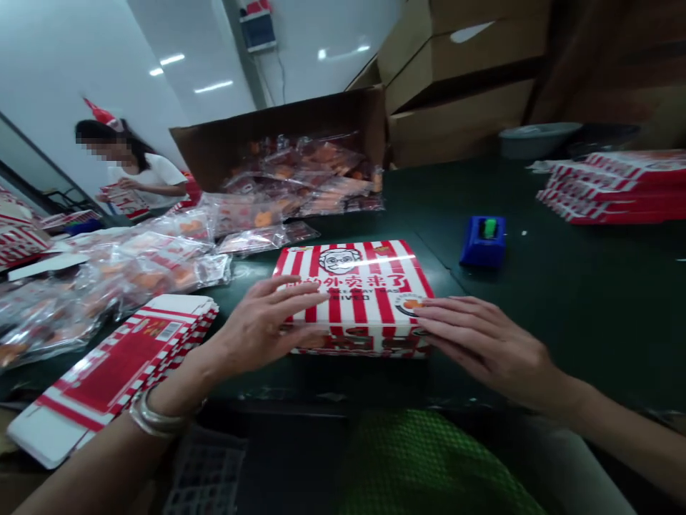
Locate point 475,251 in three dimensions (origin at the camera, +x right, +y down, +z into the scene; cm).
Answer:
(23.9, -1.6, 49.3)

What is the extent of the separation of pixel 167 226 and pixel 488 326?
0.876 meters

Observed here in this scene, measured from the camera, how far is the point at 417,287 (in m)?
0.301

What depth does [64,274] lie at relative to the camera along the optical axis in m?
0.570

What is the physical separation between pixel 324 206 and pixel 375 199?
18.3 cm

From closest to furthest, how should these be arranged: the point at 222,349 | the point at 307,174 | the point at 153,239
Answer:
the point at 222,349, the point at 153,239, the point at 307,174

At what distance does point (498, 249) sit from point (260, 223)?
0.585 meters

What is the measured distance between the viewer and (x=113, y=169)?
0.992 metres

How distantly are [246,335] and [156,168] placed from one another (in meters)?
1.496

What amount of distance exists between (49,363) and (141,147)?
1376 millimetres

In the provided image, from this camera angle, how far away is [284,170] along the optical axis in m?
0.873

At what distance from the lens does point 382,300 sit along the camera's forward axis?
11.15 inches

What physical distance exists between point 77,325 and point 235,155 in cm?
92.7

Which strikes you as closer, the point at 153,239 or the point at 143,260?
the point at 143,260

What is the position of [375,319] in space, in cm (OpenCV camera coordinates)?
(3.3, 9.1, 26.4)

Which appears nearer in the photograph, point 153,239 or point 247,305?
point 247,305

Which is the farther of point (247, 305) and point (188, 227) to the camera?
point (188, 227)

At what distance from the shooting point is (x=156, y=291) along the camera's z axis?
437 mm

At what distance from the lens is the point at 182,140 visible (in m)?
0.614

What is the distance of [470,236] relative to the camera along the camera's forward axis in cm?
53.8

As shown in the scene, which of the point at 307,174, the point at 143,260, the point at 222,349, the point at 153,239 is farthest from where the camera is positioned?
the point at 307,174

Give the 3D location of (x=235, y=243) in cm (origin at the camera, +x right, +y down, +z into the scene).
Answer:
(-32.6, -5.5, 63.2)

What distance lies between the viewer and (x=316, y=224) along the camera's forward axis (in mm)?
838
